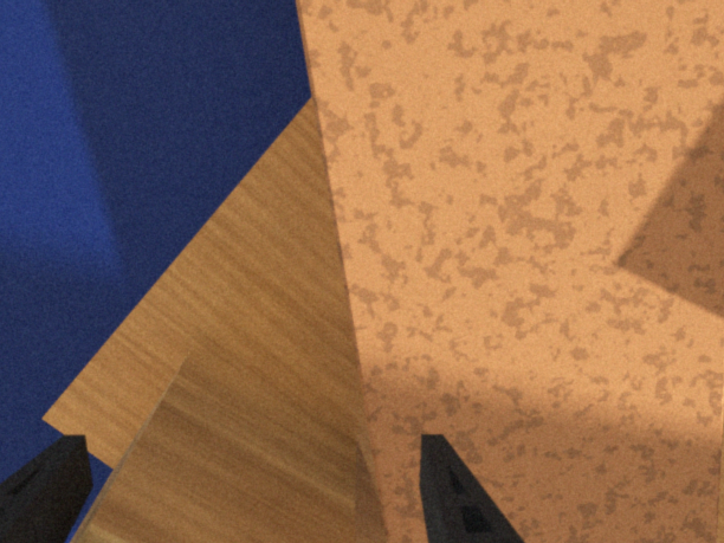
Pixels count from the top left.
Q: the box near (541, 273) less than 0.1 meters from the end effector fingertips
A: yes
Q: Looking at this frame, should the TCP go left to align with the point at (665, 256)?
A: no
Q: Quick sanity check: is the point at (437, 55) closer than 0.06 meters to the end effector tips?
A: no
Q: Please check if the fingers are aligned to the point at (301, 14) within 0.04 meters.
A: no
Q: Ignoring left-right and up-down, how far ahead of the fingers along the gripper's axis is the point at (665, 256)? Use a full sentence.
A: Ignoring sideways offset, the point at (665, 256) is ahead of the fingertips along the approach axis by 0.019 meters.
